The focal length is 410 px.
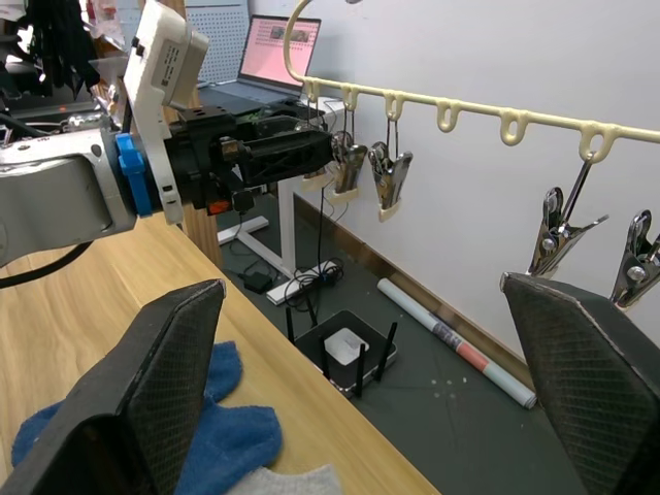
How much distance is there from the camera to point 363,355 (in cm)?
100.9

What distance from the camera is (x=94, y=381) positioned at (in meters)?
0.06

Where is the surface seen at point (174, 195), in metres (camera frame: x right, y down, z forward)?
(-0.091, -0.029, 0.232)

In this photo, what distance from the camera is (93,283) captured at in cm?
50.9

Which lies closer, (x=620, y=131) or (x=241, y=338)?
(x=620, y=131)

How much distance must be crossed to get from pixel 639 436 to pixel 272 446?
12.11 inches

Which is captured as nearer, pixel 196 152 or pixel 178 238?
pixel 196 152

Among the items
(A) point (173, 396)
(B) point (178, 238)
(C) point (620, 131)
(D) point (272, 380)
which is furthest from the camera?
(B) point (178, 238)

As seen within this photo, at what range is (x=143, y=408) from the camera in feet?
0.20

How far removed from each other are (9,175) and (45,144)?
2.8 cm

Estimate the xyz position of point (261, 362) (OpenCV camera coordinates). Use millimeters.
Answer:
(-70, 117, 398)

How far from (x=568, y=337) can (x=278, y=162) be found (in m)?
0.21

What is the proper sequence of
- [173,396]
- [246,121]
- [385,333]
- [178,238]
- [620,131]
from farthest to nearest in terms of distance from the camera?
[385,333], [178,238], [246,121], [620,131], [173,396]

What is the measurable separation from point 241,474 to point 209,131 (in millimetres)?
251

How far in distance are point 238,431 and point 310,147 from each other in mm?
235

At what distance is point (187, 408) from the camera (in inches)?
3.03

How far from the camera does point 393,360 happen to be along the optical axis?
1.17 metres

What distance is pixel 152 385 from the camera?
0.06 m

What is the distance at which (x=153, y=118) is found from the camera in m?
0.21

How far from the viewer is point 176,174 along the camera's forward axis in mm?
234

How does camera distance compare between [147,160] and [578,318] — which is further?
[147,160]

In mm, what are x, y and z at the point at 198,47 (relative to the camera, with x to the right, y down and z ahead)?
(-70, -103, 208)
